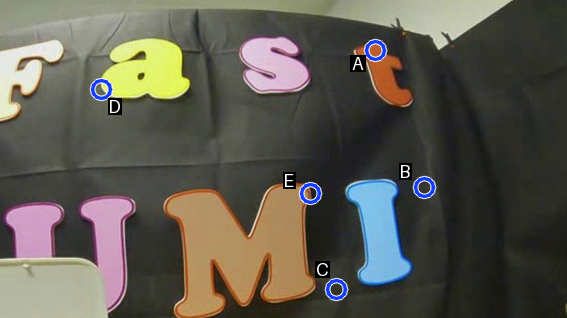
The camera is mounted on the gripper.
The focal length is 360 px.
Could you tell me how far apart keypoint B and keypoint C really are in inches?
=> About 14.6 in.
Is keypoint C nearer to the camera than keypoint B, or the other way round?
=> Keypoint C.
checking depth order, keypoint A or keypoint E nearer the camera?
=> Keypoint E.
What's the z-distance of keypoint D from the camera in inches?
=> About 30.3 in.
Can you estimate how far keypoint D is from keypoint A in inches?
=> About 31.1 in.
